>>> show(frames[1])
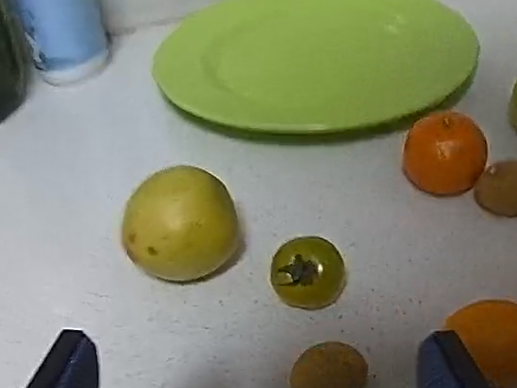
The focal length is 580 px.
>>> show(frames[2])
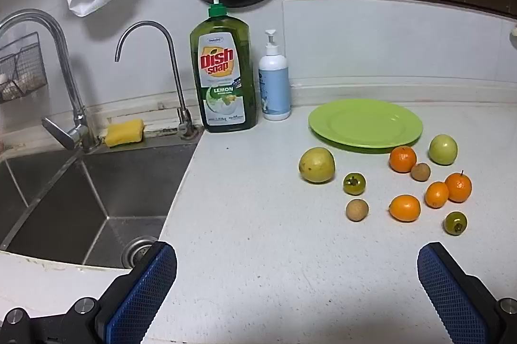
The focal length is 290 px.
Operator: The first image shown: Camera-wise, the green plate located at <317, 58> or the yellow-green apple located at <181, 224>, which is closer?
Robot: yellow-green apple
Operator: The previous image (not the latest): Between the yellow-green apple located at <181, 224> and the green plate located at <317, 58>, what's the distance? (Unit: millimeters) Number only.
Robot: 209
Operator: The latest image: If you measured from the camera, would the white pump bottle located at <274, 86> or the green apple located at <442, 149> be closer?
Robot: green apple
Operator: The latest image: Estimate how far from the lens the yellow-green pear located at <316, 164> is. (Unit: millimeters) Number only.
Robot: 389
